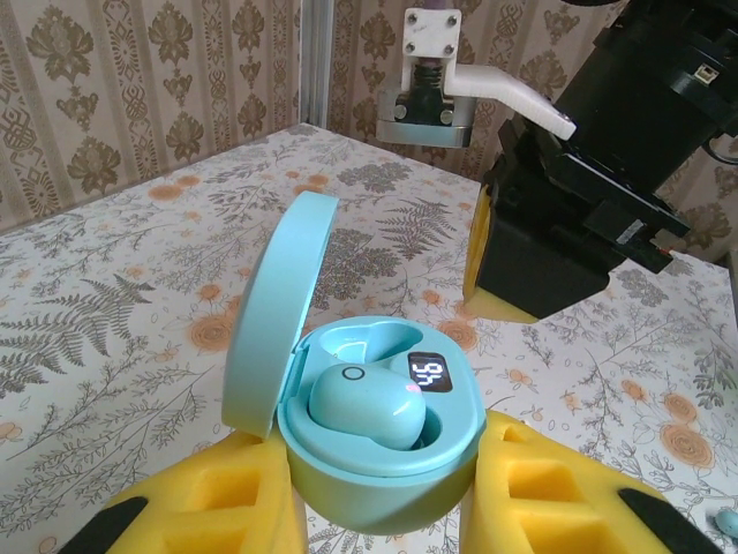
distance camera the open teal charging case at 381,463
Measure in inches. 2.8 in.
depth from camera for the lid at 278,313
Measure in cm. 7.1 cm.
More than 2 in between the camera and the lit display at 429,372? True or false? True.
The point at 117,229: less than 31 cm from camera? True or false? False.
